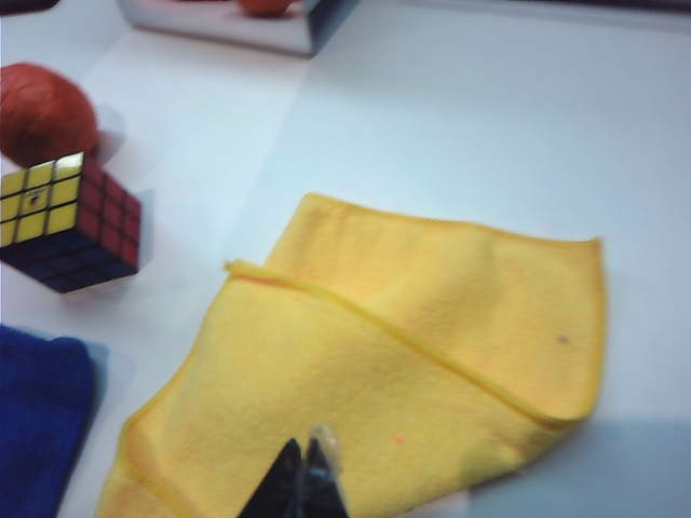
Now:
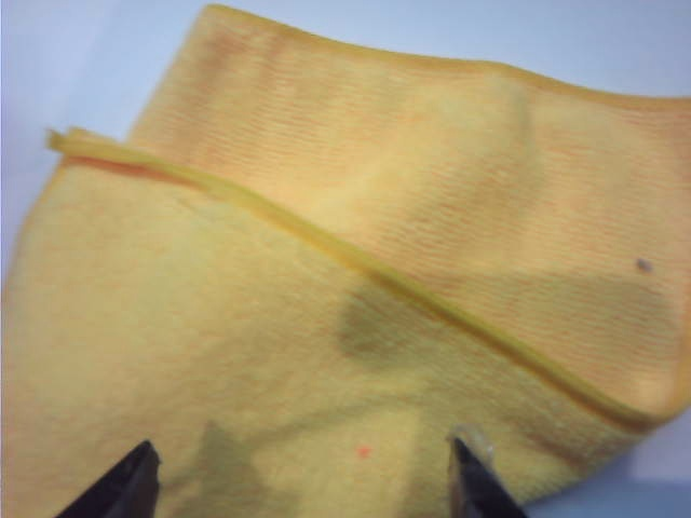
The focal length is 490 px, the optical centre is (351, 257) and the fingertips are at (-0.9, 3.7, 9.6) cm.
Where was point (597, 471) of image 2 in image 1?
[536, 455]
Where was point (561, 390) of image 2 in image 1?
[508, 405]
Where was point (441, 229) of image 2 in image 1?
[441, 315]
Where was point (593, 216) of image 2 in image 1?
[532, 310]
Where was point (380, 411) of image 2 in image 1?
[407, 417]
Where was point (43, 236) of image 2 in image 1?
[222, 317]
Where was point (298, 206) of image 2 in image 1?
[360, 301]
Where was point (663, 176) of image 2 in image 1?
[573, 286]
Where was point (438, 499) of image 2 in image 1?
[441, 469]
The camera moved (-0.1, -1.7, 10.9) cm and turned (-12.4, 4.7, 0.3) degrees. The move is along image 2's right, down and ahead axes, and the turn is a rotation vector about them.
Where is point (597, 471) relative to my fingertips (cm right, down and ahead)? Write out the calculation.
In image 1: (536, 455)
Lens distortion: small
Corrected for the turn = (536, 455) rotated by (12.4, -4.7, -0.3) degrees = (483, 336)
Shift in y = 336 - 471 = -135 px
Pixels from centre = 336 - 257 = 79 px
Depth = (focal length * move down - pixels from centre * move ahead) / shift = (490 * (-1.7) - 79 * 10.9) / (-135) = (-833 - 861.1) / (-135) = -1694.1 / (-135) = 12.5 cm
Right of the camera = (x - centre x) * depth / focal length = (597 - 351) * 12.5 / 490 = 6.3 cm
Down from the camera = (y - centre y) * depth / focal length = (471 - 257) * 12.5 / 490 = 5.5 cm
From the fingertips = (right, down, depth) - fingertips = (6.3, 5.5, 12.5) - (-0.9, 3.7, 9.6) = (7.2, 1.8, 2.9) cm
Between the fingers? no
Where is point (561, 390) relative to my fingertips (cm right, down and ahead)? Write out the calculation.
In image 1: (508, 405)
Lens distortion: small
Corrected for the turn = (508, 405) rotated by (12.4, -4.7, -0.3) degrees = (460, 292)
Shift in x = 460 - 561 = -101 px
Pixels from centre = 460 - 351 = 109 px
Depth = (focal length * move right - pixels from centre * move ahead) / shift = (490 * (-0.1) - 109 * 10.9) / (-101) = (-49 - 1188.1) / (-101) = -1237.1 / (-101) = 12.2 cm
Right of the camera = (x - centre x) * depth / focal length = (561 - 351) * 12.2 / 490 = 5.2 cm
Down from the camera = (y - centre y) * depth / focal length = (390 - 257) * 12.2 / 490 = 3.3 cm
From the fingertips = (right, down, depth) - fingertips = (5.2, 3.3, 12.2) - (-0.9, 3.7, 9.6) = (6.1, -0.4, 2.6) cm
Between the fingers? no
